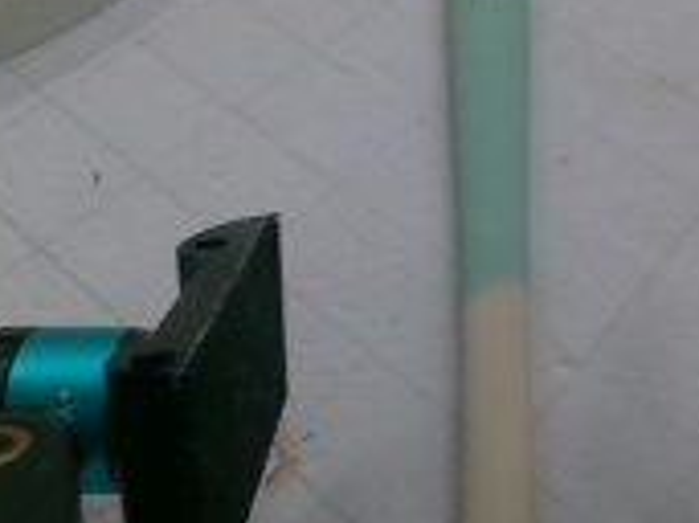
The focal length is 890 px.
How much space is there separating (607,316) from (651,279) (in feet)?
0.035

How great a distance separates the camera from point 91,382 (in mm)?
78

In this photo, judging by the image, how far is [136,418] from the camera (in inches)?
2.72

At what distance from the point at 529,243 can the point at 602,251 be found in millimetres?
12

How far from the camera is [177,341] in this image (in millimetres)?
73

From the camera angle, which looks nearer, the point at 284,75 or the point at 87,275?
the point at 87,275

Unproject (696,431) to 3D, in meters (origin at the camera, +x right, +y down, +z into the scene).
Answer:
(0.048, 0.024, 0.120)

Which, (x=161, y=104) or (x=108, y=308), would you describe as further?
(x=161, y=104)

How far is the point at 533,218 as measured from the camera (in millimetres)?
140

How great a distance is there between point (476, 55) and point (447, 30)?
0.013 meters

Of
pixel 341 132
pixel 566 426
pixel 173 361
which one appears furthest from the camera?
pixel 341 132

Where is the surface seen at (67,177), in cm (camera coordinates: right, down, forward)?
(-4.4, -1.3, 14.2)

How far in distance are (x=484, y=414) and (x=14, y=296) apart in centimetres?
6.8

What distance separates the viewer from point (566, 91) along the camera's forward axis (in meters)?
0.158

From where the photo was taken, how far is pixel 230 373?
0.259 feet

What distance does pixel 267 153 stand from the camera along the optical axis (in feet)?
0.479

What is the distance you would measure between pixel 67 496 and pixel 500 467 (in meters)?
0.065

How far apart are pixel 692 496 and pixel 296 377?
55 millimetres

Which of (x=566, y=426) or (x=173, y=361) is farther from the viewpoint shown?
(x=566, y=426)

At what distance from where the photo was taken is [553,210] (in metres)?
0.142

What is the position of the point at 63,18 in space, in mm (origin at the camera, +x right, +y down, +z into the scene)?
(-50, -43, 160)

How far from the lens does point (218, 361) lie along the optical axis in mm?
76

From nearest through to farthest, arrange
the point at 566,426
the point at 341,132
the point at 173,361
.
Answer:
the point at 173,361, the point at 566,426, the point at 341,132
